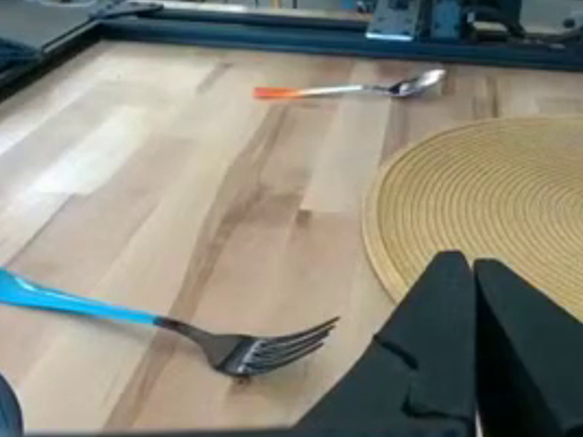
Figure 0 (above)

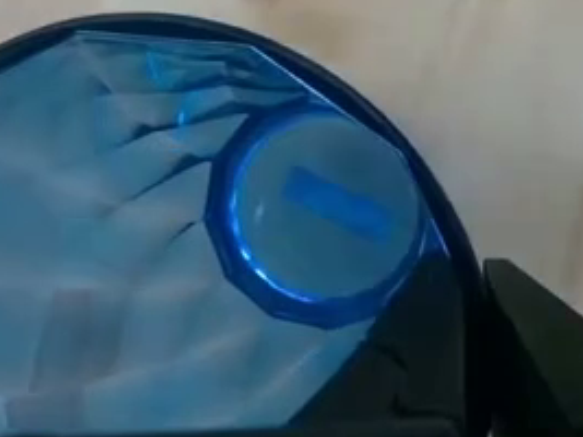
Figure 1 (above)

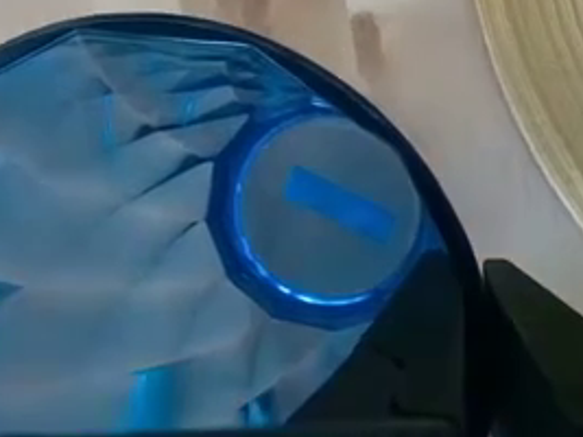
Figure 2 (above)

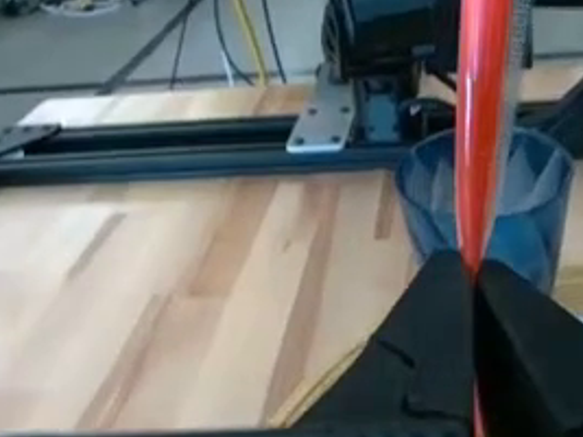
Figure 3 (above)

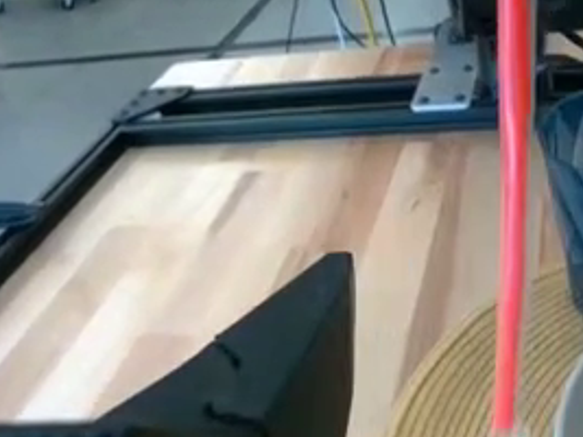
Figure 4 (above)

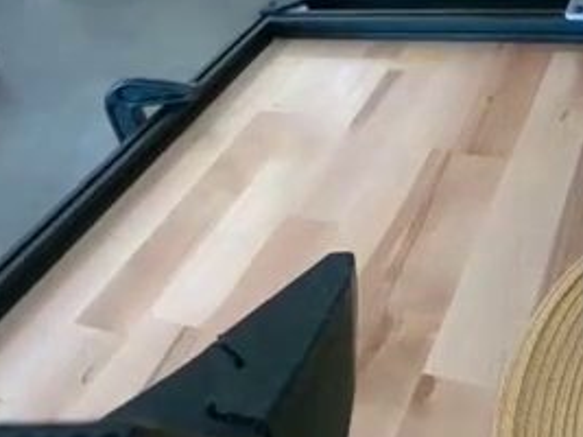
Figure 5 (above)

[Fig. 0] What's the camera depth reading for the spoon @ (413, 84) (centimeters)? 46.2 cm
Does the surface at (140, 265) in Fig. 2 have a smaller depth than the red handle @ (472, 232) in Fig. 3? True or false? false
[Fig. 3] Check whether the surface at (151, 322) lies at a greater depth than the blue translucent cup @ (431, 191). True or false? true
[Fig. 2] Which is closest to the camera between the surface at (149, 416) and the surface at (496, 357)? the surface at (496, 357)
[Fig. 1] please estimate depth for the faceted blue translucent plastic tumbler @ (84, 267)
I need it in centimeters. 11.6 cm
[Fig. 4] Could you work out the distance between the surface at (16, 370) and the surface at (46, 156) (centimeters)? 233.7 cm
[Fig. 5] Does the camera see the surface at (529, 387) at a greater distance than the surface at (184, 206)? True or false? false
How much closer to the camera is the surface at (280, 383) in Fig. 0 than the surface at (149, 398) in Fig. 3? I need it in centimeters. 15.5 cm
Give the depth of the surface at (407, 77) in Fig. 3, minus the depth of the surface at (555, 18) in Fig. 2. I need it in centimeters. 35.3 cm
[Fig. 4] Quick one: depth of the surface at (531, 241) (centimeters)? 44.6 cm
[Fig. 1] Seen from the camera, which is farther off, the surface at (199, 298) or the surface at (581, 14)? the surface at (581, 14)
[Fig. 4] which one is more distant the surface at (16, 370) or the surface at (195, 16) the surface at (195, 16)
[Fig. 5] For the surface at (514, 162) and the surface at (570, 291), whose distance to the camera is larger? the surface at (514, 162)
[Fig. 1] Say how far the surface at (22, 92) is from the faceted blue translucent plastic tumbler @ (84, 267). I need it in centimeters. 2.8 cm
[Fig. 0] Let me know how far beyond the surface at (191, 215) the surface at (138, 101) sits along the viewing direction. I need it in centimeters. 10.5 cm
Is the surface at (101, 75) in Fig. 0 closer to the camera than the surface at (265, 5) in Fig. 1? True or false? false
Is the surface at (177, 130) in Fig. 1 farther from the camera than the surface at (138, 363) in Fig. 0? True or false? false
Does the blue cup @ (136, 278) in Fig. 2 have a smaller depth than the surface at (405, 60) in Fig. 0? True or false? true
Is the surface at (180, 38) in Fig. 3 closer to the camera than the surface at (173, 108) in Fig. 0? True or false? false
